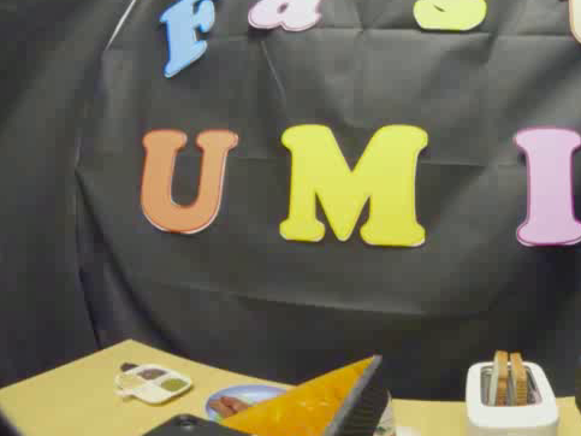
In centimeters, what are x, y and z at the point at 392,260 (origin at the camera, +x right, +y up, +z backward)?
(21.4, -10.4, -80.1)

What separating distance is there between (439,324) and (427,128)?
0.488m

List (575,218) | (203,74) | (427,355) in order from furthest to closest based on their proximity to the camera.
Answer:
(203,74)
(427,355)
(575,218)

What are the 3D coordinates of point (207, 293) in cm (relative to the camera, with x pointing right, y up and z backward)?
(-23.8, -21.7, -99.5)

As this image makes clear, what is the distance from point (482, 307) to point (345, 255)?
32.2cm

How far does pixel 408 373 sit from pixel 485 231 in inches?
16.38

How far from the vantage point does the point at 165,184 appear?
3.434 feet

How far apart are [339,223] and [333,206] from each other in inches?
1.72

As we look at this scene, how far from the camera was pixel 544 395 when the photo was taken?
37.0 centimetres

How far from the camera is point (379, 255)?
32.00 inches

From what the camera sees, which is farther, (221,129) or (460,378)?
(221,129)

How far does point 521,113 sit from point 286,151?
539mm

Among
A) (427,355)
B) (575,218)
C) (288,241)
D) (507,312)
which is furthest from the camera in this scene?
(288,241)

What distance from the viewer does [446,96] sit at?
0.752 metres

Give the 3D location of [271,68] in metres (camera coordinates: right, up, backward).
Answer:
(-0.082, 0.414, -0.922)

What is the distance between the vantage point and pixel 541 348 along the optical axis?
0.679 metres

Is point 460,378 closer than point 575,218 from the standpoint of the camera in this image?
No

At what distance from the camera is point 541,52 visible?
0.651 meters

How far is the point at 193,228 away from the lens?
3.304ft

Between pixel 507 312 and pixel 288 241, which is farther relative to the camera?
pixel 288 241

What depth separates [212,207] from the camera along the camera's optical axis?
981 millimetres

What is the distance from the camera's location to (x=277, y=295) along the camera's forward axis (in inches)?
35.92

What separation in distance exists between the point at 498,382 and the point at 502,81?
69.4 centimetres
